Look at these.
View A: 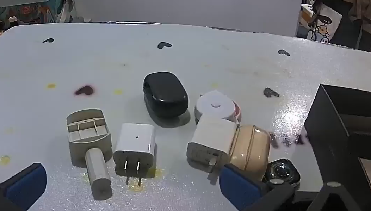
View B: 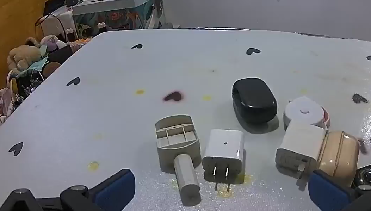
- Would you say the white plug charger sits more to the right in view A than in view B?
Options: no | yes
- no
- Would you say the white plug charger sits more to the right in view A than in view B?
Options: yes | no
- no
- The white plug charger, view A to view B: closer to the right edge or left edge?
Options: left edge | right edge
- right edge
